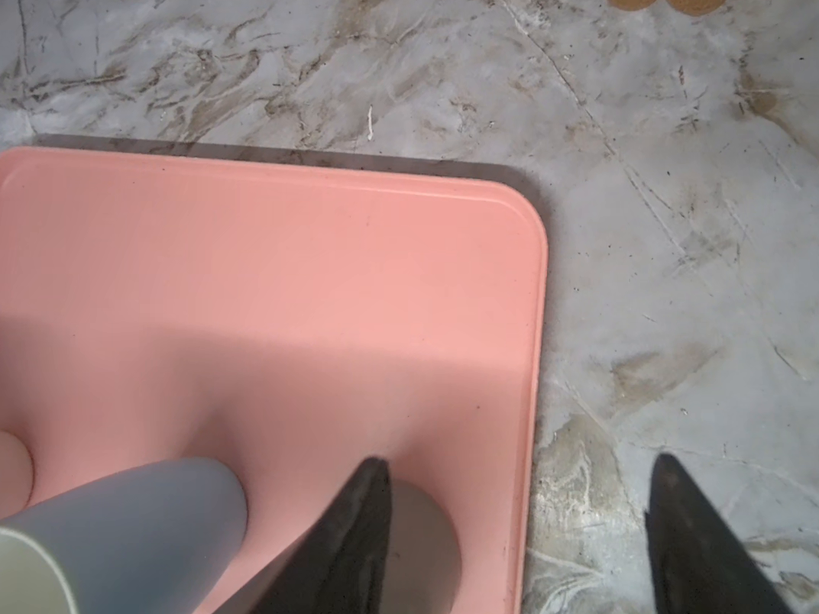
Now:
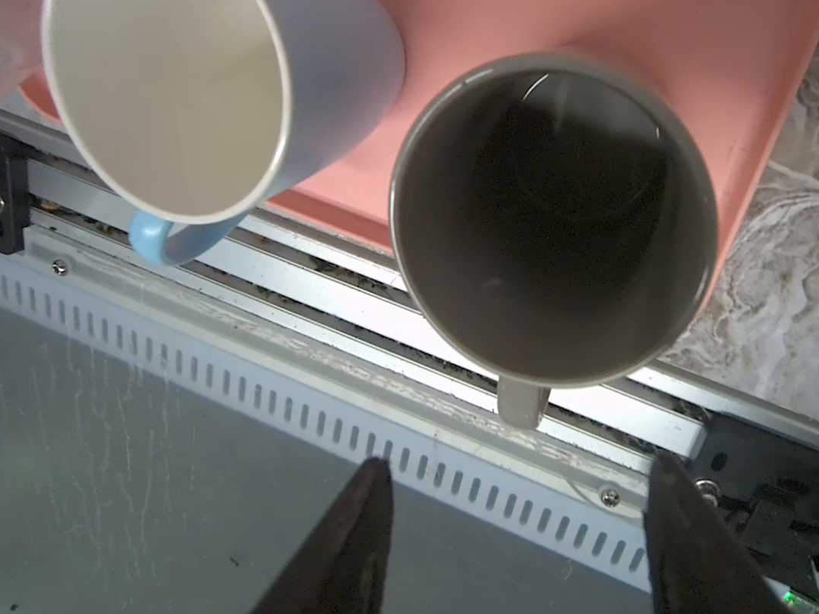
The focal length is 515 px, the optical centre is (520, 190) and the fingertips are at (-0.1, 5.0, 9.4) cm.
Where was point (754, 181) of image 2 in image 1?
[519, 576]
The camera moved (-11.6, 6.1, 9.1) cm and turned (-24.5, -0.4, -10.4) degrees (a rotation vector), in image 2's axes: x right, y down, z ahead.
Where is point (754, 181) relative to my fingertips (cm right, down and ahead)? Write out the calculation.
Same point in image 1: (519, 576)
Lens distortion: small
Without the rotation = (519, 576) rotated by (24.5, 0.4, 10.4) degrees = (483, 299)
Parallax in x = 483 − 754 = -271 px
Pixels from centre = 483 − 520 = -37 px
Depth = (focal length × move right − pixels from centre × move ahead) / parallax = (515 × (-11.6) − (-37) × 9.1) / (-271) = (-5974 − (-336.7)) / (-271) = -5637.3 / (-271) = 20.8 cm
Right of the camera = (x − centre x) × depth / focal length = (754 − 520) × 20.8 / 515 = 9.5 cm
Down from the camera = (y − centre y) × depth / focal length = (181 − 190) × 20.8 / 515 = -0.4 cm
From the fingertips = (right, down, depth) − fingertips = (9.5, -0.4, 20.8) − (-0.1, 5.0, 9.4) = (9.6, -5.4, 11.4) cm
Would closing now pinch that exact spot? no
